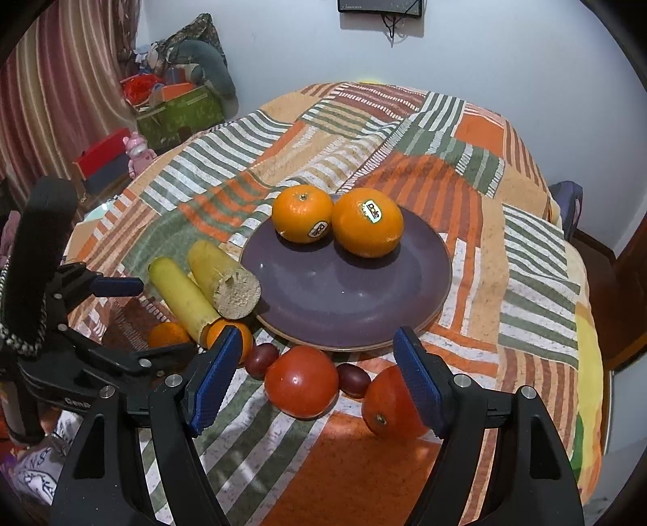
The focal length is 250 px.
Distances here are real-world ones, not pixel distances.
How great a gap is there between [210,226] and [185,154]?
18.3 centimetres

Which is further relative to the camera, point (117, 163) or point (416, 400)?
point (117, 163)

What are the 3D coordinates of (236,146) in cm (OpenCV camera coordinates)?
(-14.2, -21.7, 39.2)

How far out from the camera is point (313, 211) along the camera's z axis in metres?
0.225

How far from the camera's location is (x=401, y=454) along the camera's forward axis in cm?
12.1

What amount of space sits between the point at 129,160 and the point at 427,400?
113.0 centimetres

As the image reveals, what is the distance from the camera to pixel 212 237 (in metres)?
0.272

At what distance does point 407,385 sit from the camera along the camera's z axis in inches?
3.60

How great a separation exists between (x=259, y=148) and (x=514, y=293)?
1.428 feet

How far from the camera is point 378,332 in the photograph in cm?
17.4

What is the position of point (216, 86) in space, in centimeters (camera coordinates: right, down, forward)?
(-61.9, -112.9, 115.4)

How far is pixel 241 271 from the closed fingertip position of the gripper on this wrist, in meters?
0.073

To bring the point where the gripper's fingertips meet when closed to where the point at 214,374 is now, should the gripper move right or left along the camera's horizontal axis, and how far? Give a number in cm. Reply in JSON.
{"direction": "left", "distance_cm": 3.8}

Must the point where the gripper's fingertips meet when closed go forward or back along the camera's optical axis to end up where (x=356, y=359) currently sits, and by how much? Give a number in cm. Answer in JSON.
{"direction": "forward", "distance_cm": 4.1}

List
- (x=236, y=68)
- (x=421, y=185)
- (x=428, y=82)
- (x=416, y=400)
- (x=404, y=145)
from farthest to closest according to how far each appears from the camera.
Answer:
(x=236, y=68) > (x=428, y=82) > (x=404, y=145) > (x=421, y=185) > (x=416, y=400)

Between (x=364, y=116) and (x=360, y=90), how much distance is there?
0.113 meters

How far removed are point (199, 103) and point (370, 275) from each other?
5.195ft

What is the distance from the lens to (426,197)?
29.1 cm

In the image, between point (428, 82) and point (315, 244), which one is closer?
point (315, 244)

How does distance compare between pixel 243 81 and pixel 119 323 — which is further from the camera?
pixel 243 81

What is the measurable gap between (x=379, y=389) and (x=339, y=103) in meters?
0.529

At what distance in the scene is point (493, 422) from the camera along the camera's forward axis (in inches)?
2.20

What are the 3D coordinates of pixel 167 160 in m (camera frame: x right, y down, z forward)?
(-0.258, -0.188, 0.347)

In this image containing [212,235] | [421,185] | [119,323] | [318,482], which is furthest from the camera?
[421,185]

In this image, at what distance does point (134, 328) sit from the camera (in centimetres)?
18.5

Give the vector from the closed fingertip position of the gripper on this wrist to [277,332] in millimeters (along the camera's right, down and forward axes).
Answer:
(-29, 9, 44)

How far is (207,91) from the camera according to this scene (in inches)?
45.90
